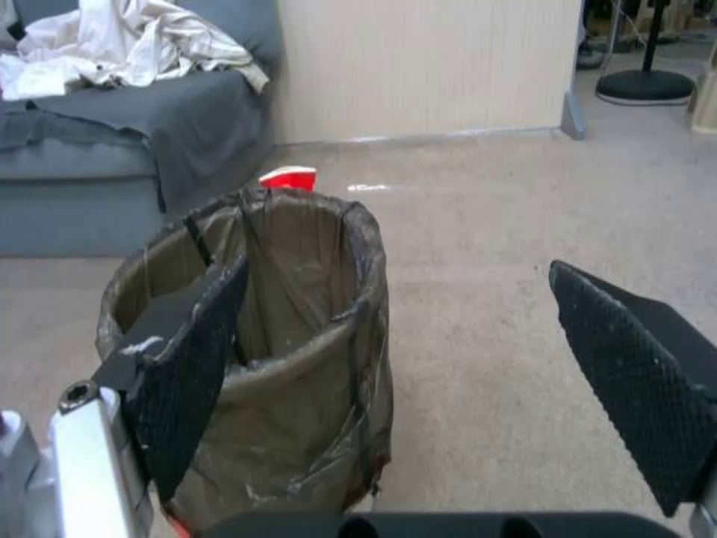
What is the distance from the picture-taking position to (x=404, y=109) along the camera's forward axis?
147.1 cm

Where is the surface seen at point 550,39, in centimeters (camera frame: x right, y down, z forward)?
(70.5, -63.8, 133.2)

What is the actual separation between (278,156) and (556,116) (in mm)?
1101

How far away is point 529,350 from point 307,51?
121.5cm

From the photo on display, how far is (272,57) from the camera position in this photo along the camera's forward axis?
1370 mm

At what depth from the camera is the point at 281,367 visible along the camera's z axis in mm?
251

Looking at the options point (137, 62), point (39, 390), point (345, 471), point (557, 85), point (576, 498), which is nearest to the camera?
point (345, 471)

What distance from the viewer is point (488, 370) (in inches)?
22.45

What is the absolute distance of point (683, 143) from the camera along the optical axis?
118.9cm

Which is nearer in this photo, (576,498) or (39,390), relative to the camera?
(576,498)

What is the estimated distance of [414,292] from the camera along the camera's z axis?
2.433 ft

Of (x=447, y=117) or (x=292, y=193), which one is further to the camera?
(x=447, y=117)

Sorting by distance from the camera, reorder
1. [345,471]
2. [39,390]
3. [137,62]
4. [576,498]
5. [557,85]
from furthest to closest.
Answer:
[557,85], [137,62], [39,390], [576,498], [345,471]

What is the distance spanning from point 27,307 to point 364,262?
0.895 metres

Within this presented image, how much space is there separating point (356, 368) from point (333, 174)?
1.038 m

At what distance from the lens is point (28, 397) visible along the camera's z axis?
0.617m

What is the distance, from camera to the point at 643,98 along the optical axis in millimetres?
1587

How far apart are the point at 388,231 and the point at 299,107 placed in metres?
0.776

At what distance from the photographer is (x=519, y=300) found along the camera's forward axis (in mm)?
689

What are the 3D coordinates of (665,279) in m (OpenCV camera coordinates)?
(0.581, 0.011, 0.689)

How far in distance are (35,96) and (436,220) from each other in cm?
106.9

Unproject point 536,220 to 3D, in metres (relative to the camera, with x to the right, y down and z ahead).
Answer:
(0.444, -0.096, 0.909)

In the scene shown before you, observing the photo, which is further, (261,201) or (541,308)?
(541,308)
